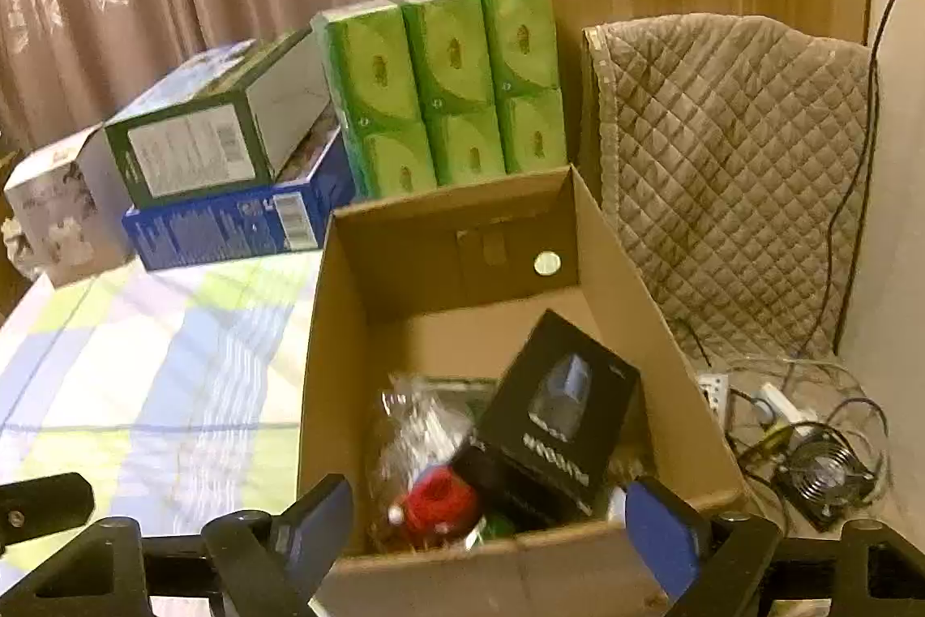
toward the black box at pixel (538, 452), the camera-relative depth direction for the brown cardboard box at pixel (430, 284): closer
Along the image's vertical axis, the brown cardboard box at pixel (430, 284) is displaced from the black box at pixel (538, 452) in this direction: up.
